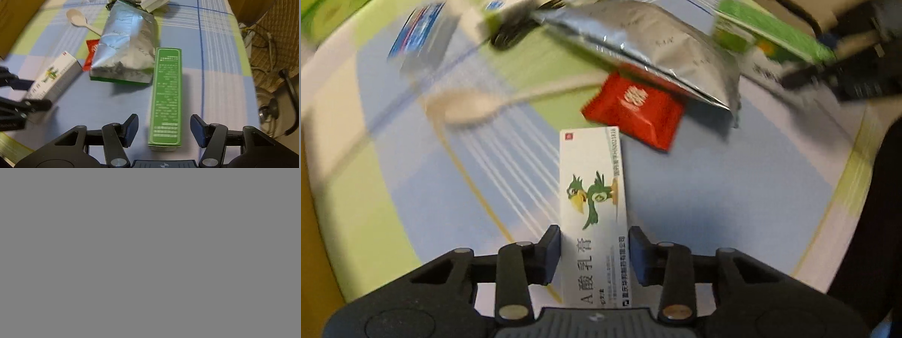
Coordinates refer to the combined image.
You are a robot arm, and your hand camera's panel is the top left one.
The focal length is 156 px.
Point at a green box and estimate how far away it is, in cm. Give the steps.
Position in the image: (167, 94)
Edge pixels: (151, 96), (181, 98)
Size in pixels = √((181 − 151)² + (98 − 96)²) = 30 px
Physical size ≈ 2.8 cm
Depth = focal length × physical size / size in pixels = 156 × 2.8 / 30 = 14.6 cm
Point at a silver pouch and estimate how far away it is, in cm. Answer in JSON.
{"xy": [126, 46], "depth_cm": 19.6}
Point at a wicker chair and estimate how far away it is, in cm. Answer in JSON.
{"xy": [290, 19], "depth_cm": 49.2}
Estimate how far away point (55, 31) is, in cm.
27.9
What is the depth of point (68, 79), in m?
0.212
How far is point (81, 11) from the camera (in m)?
0.314
